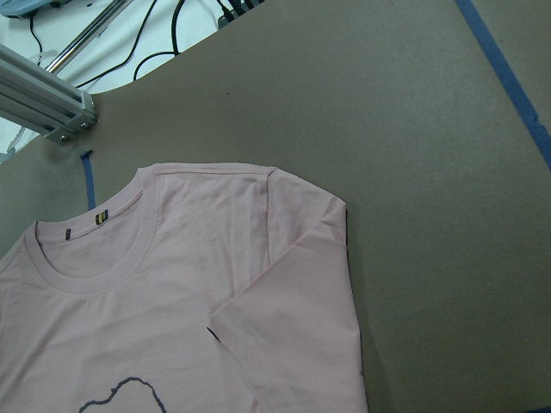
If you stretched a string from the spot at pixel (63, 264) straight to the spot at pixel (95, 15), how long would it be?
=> Straight line: 47.7 centimetres.
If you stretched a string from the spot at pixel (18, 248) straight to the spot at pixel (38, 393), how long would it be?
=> Straight line: 16.5 centimetres.
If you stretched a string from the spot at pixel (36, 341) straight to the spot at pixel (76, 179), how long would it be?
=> Straight line: 17.6 centimetres.
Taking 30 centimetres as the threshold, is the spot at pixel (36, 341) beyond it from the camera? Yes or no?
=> yes
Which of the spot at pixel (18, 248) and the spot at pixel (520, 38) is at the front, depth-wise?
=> The spot at pixel (520, 38), by the look of it.
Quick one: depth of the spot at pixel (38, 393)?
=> Depth: 39.6 centimetres.
